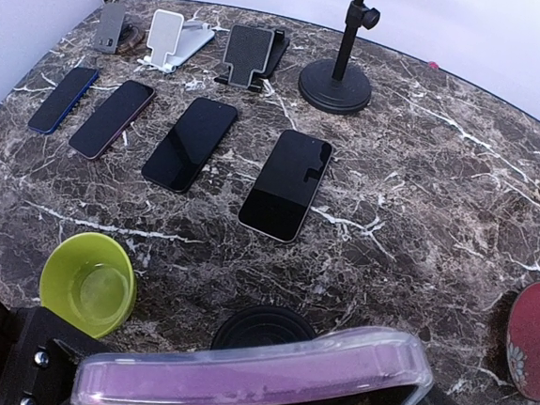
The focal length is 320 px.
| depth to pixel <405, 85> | 19 inches. |
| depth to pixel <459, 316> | 12 inches. |
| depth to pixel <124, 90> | 18 inches. |
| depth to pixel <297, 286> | 13 inches. |
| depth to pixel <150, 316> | 12 inches. |
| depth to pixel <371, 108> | 18 inches. |
